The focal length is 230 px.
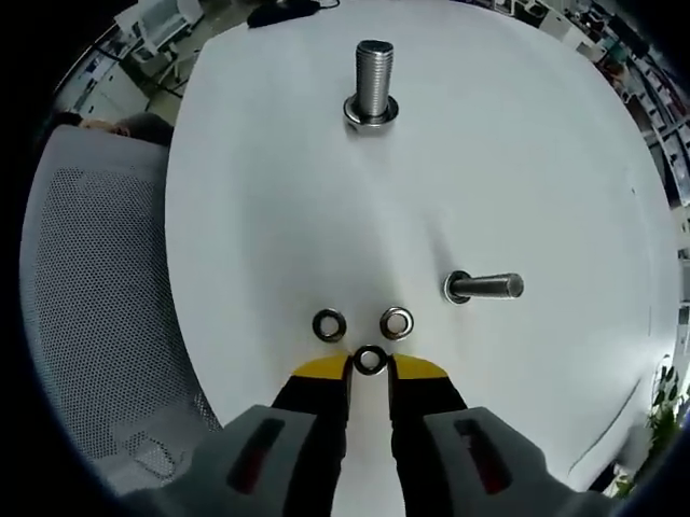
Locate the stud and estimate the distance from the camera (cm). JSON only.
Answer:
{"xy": [372, 82], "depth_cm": 9.8}

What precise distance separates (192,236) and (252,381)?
11.0 centimetres

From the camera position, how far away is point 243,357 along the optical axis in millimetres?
122

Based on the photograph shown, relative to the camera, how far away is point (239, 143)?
142 mm

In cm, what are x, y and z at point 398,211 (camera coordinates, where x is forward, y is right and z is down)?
(13.4, 2.2, -2.7)

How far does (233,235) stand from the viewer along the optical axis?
0.433ft

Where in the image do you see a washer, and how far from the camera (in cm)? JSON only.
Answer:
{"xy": [370, 360], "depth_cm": 12.3}

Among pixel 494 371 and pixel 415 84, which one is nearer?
pixel 494 371

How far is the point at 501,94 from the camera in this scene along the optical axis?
15.2cm

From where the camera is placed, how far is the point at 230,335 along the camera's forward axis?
4.87 inches

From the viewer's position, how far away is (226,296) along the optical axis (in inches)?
5.00

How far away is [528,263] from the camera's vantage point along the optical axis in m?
0.130

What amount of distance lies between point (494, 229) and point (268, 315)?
15.4cm

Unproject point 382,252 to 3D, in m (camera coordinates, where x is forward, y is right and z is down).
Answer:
(0.131, 0.012, -0.003)

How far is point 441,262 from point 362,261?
0.154 ft

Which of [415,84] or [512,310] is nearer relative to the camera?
[512,310]

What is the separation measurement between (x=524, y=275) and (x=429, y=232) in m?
0.078

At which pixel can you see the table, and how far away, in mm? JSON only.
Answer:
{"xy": [518, 140], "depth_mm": 144}

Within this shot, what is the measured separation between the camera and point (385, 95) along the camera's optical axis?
0.111m
